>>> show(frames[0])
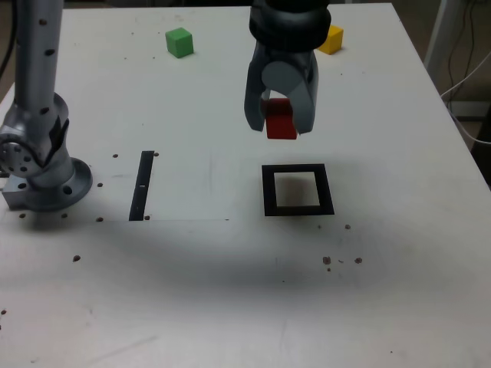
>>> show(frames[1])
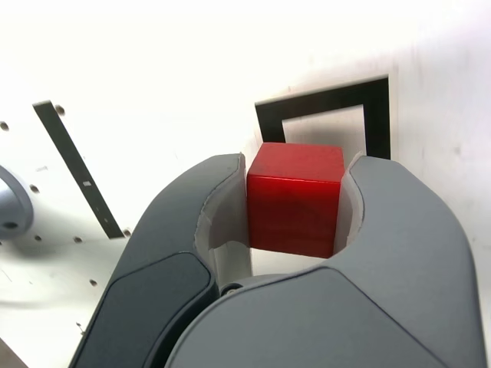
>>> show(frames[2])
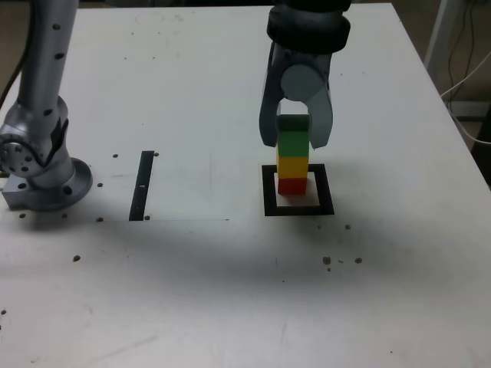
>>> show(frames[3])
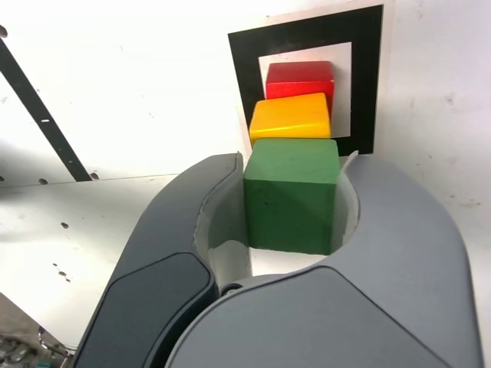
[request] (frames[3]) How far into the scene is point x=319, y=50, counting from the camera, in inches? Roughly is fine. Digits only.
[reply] 8
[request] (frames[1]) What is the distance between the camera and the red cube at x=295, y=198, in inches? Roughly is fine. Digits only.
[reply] 5
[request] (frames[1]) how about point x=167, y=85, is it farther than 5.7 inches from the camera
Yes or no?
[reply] yes
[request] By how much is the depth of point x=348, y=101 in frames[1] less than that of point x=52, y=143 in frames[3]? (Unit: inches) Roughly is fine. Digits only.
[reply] 2
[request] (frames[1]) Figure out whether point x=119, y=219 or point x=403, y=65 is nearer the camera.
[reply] point x=403, y=65
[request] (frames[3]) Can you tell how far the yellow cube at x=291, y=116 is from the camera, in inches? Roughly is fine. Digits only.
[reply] 6
